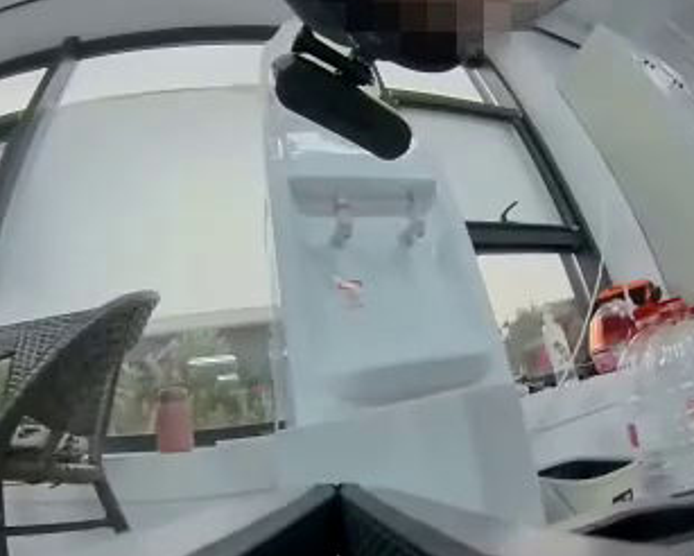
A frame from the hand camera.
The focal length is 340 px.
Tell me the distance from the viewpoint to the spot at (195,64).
64.7 inches.

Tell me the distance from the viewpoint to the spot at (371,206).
20.7 inches.

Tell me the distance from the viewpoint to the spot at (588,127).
58.0 inches.

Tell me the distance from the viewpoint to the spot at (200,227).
46.5 inches.

